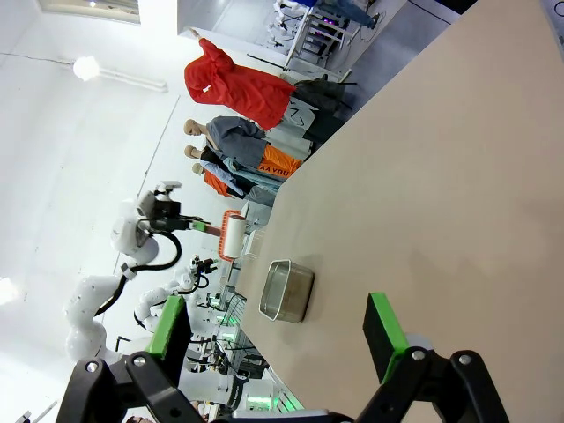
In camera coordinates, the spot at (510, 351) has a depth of 18.1 cm.
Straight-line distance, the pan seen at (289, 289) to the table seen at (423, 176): 33.0 cm.
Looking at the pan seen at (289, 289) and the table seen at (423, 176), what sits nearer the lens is the table.
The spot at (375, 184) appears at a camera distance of 49.3 cm.
